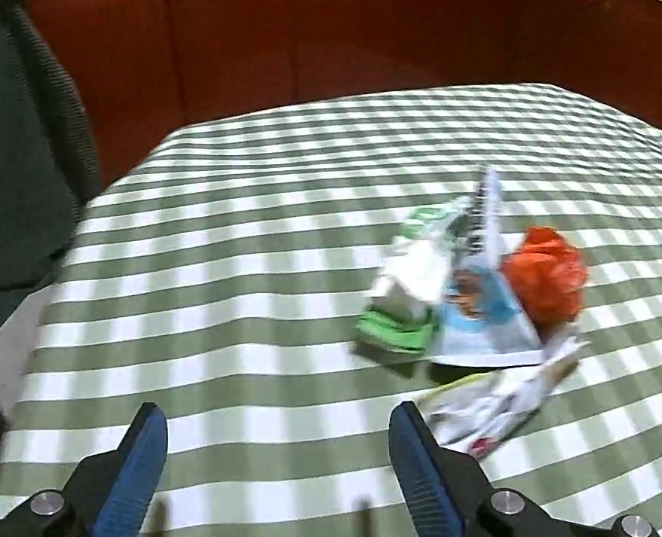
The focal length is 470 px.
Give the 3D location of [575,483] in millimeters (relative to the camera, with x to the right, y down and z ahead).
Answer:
(92, 76, 140)

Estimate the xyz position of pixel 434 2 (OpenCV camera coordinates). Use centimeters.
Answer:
(36.5, -88.7, 134.9)

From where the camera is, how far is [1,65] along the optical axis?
2.653 feet

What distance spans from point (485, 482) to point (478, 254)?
0.374 ft

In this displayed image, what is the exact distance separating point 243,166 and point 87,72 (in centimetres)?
92.7

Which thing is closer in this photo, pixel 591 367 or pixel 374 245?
pixel 591 367

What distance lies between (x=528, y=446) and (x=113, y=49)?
1.18 metres

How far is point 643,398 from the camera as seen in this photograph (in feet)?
0.55

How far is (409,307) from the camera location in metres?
0.17

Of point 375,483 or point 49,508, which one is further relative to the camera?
point 375,483

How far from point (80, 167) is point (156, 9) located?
1.487 feet

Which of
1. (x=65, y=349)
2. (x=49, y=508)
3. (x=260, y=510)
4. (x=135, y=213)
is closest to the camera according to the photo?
(x=49, y=508)

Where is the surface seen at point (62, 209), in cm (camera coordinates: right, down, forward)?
(-70.1, -16.8, 107.3)

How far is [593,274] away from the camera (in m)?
0.23

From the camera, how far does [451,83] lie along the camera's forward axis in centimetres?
158.9

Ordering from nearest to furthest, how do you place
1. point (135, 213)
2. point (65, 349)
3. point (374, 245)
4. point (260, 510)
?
point (260, 510) → point (65, 349) → point (374, 245) → point (135, 213)

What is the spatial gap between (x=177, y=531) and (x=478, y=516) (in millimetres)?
94

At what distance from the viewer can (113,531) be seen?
7.0 centimetres

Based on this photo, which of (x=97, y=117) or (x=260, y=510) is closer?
(x=260, y=510)

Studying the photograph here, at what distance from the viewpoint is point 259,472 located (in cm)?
13.9

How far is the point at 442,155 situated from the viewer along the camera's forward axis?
338 millimetres

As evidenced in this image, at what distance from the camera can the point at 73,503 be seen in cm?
6.8

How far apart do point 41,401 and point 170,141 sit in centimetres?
26.6
